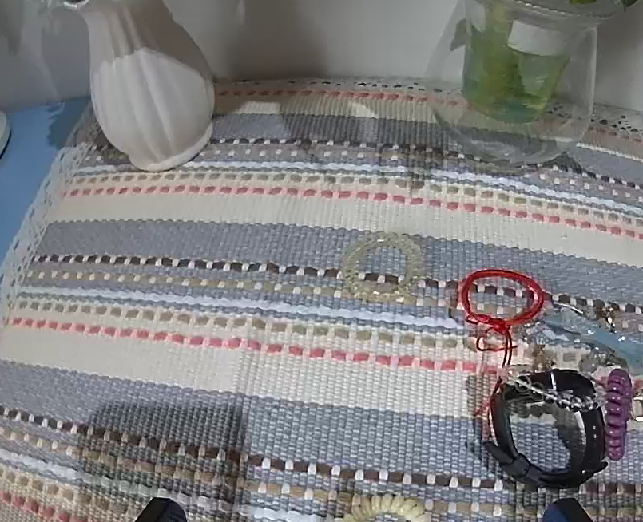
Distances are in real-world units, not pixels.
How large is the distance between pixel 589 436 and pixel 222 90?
1.367 ft

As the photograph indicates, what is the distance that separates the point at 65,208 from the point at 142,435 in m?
0.22

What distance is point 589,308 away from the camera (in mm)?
293

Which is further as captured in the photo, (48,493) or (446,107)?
(446,107)

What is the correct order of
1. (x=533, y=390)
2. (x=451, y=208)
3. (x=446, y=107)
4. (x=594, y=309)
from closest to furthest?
1. (x=533, y=390)
2. (x=594, y=309)
3. (x=451, y=208)
4. (x=446, y=107)

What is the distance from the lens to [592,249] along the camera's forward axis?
0.32 metres

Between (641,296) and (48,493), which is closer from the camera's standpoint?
(48,493)

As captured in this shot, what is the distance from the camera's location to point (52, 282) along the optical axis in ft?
1.11

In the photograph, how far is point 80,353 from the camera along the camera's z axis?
0.30 metres

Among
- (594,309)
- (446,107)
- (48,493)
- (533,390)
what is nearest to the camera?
(533,390)

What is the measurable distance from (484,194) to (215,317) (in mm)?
210

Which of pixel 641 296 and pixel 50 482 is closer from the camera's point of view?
pixel 50 482

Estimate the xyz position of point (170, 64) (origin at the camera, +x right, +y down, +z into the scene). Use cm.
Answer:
(-10.8, -14.4, 32.3)

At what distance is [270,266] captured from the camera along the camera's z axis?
1.071 feet

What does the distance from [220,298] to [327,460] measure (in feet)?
0.41

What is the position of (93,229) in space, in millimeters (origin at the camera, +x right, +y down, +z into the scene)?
(-181, -32, 365)

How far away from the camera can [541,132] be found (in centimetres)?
35.4

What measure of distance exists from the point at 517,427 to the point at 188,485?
0.627ft

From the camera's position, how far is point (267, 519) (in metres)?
0.23

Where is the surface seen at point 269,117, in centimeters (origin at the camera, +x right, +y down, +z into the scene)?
(-4.6, -12.6, 41.8)

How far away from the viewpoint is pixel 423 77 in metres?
0.43

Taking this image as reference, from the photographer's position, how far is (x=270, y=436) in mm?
262

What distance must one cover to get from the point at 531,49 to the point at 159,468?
344mm
